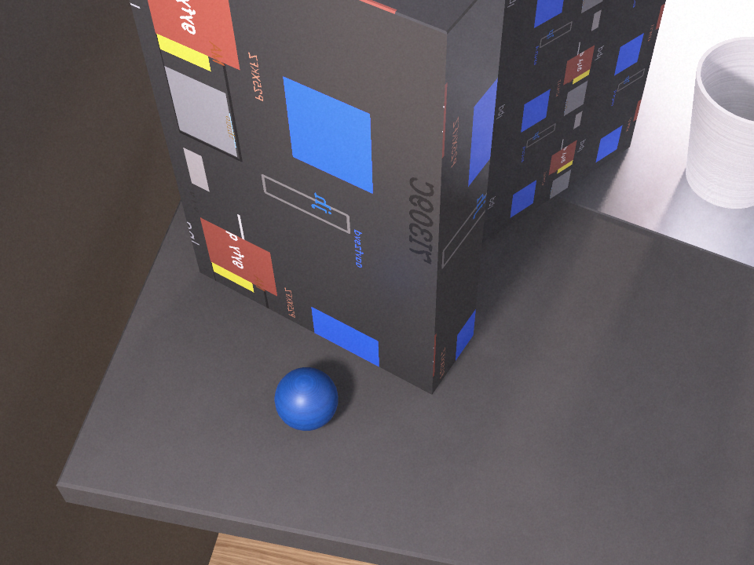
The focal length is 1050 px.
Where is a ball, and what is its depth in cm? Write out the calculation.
Location: (306, 399)
Edge pixels: (305, 367), (305, 430)
Size in the image = 430 - 367 = 63 px
Real size ~ 3.9 cm
Distance from the camera = focal length * real size / size in the image = 1050 * 3.9 / 63 = 65.0 cm
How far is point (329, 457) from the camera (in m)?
0.653
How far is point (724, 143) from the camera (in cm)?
71.0
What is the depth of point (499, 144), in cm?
67.6
